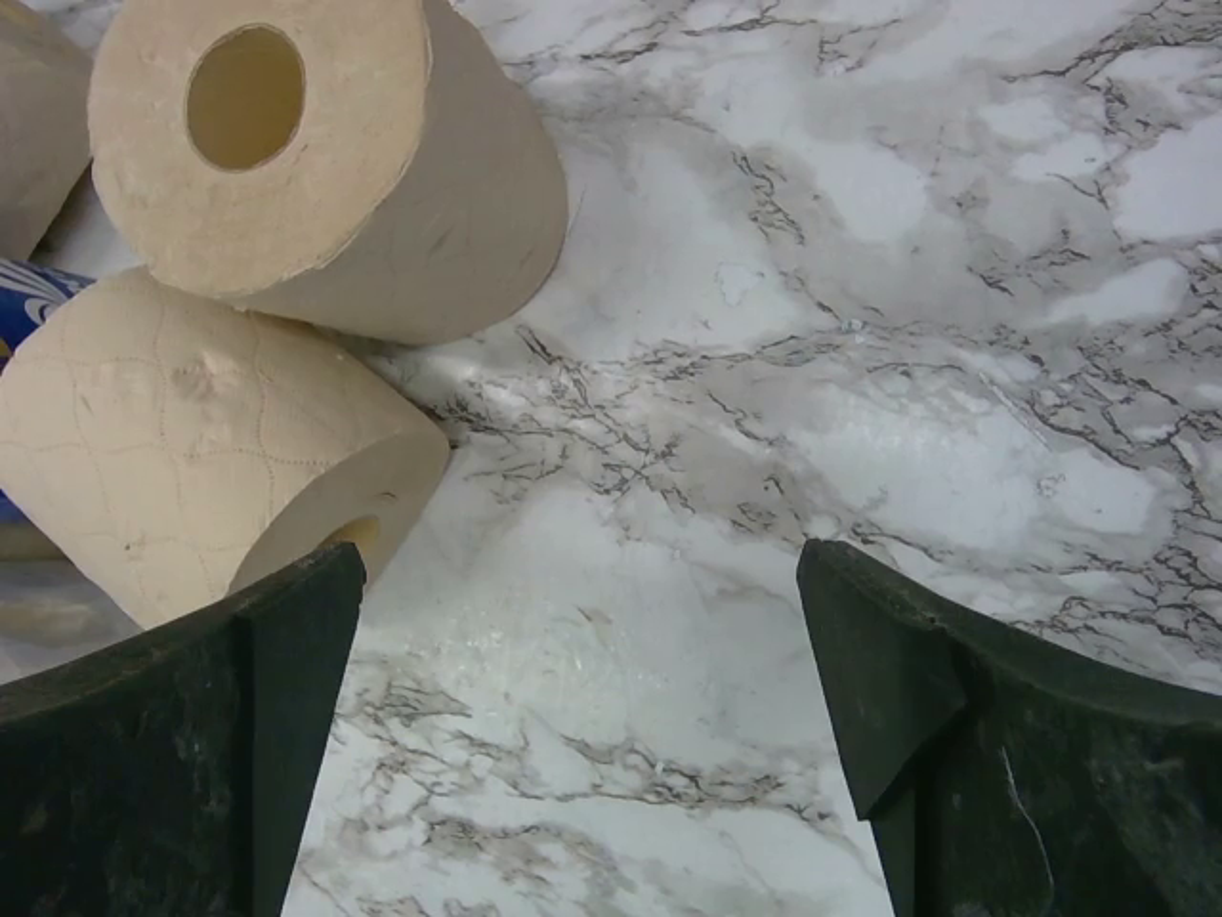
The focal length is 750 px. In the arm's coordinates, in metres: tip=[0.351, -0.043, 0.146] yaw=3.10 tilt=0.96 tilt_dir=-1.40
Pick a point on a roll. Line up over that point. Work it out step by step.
Roll: at (340, 167)
Where the gripper would land: (696, 527)
Gap right in the image ~ -0.073 m
Gap up in the image ~ 0.098 m
Image right, in the arm's axes = (cos(yaw), sin(yaw)) = (cos(3.10), sin(3.10)) = (-0.999, 0.042)
Image up, in the arm's axes = (-sin(yaw), cos(yaw)) = (-0.042, -0.999)
Move = gap right * image right + gap up * image up = -0.073 * (-0.999, 0.042) + 0.098 * (-0.042, -0.999) = (0.069, -0.101) m
New position = tip + move = (0.351, -0.043) + (0.069, -0.101) = (0.420, -0.144) m
Distance to move = sqrt(0.069**2 + (-0.101)**2) = 0.122 m
Lined up to begin with (within 0.02 m)? 0.122 >= 0.02, so no
